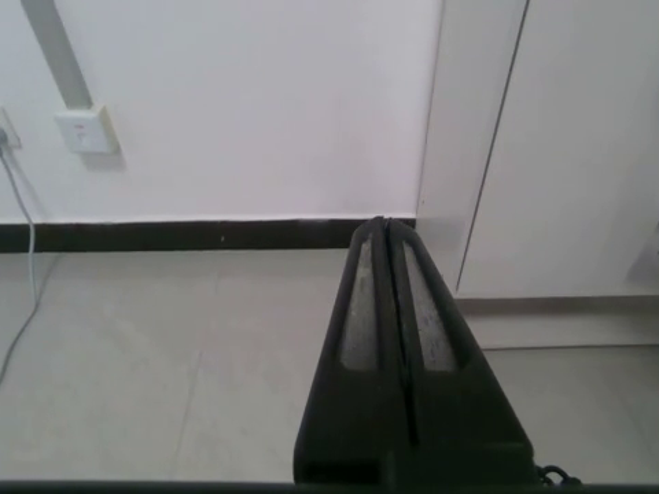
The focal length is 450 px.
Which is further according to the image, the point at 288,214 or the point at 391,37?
the point at 288,214

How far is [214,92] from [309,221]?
0.294m

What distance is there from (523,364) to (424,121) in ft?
1.492

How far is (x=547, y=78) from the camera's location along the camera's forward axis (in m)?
0.452

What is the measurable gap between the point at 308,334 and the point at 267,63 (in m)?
0.456

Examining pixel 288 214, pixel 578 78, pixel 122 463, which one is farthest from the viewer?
pixel 288 214

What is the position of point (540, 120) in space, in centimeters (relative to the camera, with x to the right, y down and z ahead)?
(23.1, -14.0, 48.1)

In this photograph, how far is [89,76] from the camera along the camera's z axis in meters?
0.728

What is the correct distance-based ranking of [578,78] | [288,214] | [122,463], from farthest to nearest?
[288,214] > [122,463] > [578,78]

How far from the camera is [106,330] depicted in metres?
0.798

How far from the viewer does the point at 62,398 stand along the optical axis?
0.708m

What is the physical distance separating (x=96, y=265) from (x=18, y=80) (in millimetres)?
352

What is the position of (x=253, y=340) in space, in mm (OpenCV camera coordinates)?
(-132, 163, 778)

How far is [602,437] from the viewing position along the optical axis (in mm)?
659

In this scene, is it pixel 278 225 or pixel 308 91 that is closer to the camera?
pixel 308 91

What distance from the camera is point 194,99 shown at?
75.4 cm

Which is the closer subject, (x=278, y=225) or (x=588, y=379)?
(x=588, y=379)

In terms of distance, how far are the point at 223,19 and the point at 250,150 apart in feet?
0.700

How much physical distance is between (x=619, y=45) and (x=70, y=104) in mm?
774

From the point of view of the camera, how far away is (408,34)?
69.2cm

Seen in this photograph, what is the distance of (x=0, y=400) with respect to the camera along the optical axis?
0.706 meters

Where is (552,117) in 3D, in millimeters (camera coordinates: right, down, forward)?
(245, -143, 480)

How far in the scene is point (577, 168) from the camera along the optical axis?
0.523 meters
